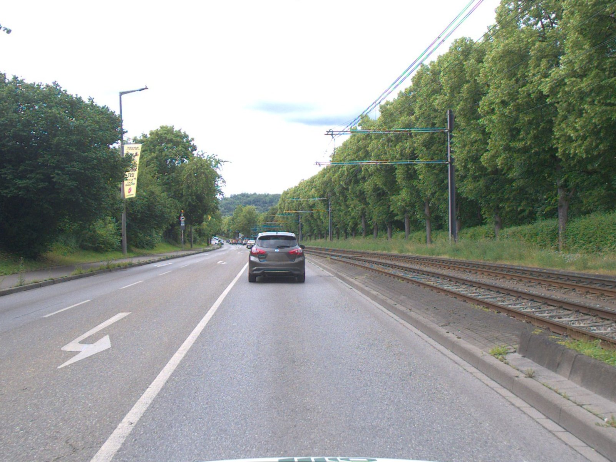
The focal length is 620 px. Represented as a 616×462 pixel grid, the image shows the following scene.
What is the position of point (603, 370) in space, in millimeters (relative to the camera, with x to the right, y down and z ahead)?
(2547, 1147, 5412)

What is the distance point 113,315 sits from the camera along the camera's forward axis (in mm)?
11222

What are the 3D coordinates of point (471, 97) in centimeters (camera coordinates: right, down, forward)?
(945, -734, 3610)

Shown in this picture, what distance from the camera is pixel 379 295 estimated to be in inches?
550

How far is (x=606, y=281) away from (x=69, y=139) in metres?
21.3

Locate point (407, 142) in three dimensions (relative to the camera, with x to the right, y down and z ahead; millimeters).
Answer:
(8154, -6900, 50844)

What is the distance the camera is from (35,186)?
25345 millimetres

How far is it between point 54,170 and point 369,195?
47753 mm

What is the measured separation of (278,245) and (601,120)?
12.4 metres

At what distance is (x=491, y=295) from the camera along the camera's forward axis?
1505 centimetres

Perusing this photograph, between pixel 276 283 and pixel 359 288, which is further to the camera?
pixel 276 283

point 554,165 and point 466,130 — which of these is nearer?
point 554,165

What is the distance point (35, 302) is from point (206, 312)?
17.1 ft

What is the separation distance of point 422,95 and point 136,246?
27302 millimetres

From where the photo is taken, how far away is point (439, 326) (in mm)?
9159

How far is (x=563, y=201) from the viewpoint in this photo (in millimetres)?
29879

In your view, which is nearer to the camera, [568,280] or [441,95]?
[568,280]

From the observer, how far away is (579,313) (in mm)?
11562

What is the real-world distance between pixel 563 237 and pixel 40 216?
2464cm

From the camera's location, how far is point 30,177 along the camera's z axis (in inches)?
996

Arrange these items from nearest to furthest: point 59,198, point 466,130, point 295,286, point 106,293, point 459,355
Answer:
point 459,355 < point 106,293 < point 295,286 < point 59,198 < point 466,130

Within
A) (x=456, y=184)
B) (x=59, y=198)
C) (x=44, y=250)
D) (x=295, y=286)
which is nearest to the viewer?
(x=295, y=286)

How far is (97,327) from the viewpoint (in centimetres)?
969
